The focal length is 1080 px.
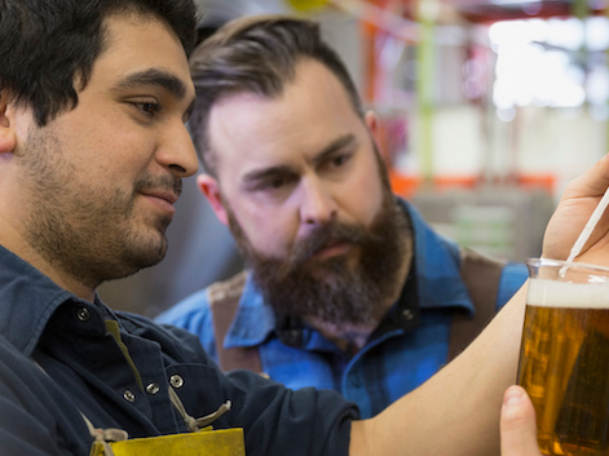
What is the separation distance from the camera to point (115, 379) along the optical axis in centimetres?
104

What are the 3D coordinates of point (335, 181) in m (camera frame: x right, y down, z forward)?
(0.05, -0.07, 1.58)

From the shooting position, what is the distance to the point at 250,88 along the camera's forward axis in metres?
1.60

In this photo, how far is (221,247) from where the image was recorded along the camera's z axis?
3152 millimetres

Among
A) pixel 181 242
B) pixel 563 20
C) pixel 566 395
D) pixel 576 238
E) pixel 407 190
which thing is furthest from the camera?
pixel 563 20

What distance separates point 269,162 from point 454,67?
22.0 ft

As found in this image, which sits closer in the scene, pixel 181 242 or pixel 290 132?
pixel 290 132

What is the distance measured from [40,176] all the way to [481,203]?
10.4ft

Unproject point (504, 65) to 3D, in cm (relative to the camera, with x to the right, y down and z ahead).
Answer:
(84, -68, 448)

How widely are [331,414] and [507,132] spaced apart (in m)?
3.70

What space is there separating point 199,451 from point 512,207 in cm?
307

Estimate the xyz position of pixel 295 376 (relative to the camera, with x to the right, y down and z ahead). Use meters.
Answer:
(-0.01, 0.22, 1.61)

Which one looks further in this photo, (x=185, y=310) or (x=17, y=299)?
(x=185, y=310)

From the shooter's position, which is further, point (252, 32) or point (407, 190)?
point (407, 190)

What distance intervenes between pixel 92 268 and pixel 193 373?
0.72 ft

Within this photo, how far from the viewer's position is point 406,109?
531 centimetres

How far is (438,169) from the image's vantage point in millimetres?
5169

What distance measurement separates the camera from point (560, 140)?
15.7ft

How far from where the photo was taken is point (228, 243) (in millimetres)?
3077

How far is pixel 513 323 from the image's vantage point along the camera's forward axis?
1101 mm

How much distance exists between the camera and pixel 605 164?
3.43 feet

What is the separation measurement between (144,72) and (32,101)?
0.34ft

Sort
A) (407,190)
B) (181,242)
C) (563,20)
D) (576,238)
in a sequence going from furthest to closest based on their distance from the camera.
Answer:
(563,20) → (407,190) → (181,242) → (576,238)
